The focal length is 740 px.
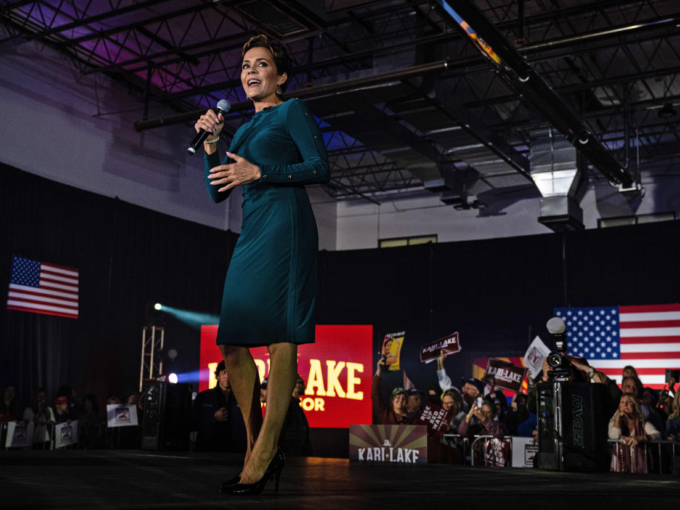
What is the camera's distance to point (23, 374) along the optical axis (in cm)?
976

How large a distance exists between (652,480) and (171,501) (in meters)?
1.91

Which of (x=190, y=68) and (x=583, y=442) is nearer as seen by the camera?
(x=583, y=442)

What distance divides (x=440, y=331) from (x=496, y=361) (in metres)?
2.91

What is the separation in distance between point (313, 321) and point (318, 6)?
6.51m

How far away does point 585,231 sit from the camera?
489 inches

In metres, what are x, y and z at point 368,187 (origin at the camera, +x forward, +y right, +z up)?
(17.42, 0.66, 1.59)

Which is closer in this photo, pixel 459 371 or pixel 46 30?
pixel 46 30

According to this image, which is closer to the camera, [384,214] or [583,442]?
[583,442]

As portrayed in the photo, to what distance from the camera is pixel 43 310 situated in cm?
1022

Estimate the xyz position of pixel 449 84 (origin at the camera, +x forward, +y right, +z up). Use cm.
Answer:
(1171, 174, 270)

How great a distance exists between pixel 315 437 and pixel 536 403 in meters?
6.82

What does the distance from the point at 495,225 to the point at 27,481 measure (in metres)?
15.1

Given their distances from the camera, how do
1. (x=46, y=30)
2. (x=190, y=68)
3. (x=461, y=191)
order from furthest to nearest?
1. (x=461, y=191)
2. (x=190, y=68)
3. (x=46, y=30)

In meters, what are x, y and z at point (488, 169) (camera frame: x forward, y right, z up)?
(13.81, 2.77, 1.60)

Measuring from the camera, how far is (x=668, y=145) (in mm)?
14451

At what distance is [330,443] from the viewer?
408 inches

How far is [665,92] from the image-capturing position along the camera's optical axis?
11.5m

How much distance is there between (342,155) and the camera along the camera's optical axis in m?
15.2

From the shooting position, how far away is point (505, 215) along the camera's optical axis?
1613 cm

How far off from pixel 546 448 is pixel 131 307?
8821 millimetres

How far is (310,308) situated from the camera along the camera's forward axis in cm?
189

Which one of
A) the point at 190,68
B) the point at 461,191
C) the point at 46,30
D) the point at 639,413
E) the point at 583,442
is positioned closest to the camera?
the point at 583,442
